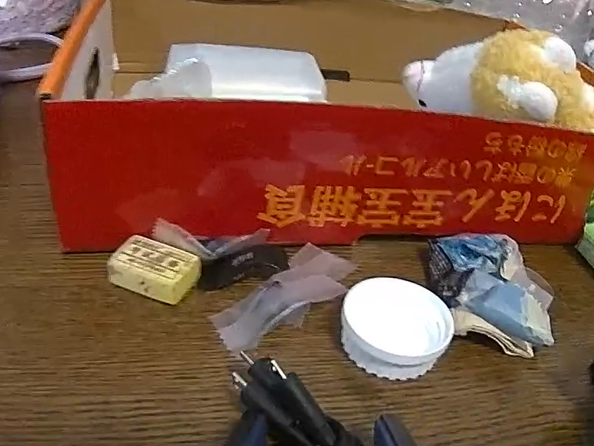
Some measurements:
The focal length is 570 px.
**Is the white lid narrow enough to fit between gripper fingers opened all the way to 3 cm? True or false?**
False

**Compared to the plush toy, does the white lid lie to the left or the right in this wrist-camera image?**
Left

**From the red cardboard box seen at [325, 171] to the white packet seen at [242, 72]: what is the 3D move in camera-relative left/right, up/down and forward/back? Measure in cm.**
4.4 cm to the left, then 6.7 cm up, then 5.8 cm forward

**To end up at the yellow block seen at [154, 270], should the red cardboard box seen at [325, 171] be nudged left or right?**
Left

